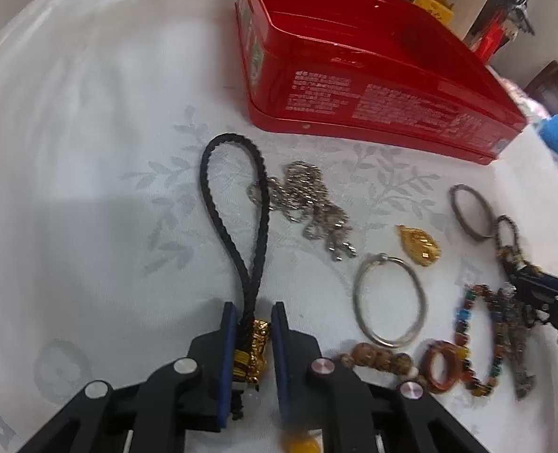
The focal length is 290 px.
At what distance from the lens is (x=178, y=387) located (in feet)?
0.21

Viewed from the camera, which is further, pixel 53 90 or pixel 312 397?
pixel 53 90

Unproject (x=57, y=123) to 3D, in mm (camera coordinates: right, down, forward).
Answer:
(-151, -75, 148)

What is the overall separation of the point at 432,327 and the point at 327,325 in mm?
66

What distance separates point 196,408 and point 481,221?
0.750 ft

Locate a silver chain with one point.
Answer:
[309,206]

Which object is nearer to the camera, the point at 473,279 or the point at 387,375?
the point at 387,375

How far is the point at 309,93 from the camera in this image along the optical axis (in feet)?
0.50

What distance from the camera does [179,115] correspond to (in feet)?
0.55

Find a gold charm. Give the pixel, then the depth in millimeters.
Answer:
[258, 348], 112 millimeters

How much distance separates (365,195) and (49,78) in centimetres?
27.4

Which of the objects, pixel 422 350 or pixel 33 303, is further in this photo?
pixel 422 350

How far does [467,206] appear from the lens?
0.19 metres

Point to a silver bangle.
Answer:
(388, 301)

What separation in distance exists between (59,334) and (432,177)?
25.2 cm

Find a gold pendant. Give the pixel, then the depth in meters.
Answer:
(422, 246), 0.156 meters

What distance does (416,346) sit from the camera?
0.13 m

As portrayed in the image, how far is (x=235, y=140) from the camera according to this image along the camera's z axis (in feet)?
0.54

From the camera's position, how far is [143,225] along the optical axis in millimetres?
130

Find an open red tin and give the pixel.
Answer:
[370,89]

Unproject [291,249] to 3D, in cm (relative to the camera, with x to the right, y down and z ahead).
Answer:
(0.6, 1.1, 14.2)

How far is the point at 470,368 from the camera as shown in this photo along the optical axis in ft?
0.42
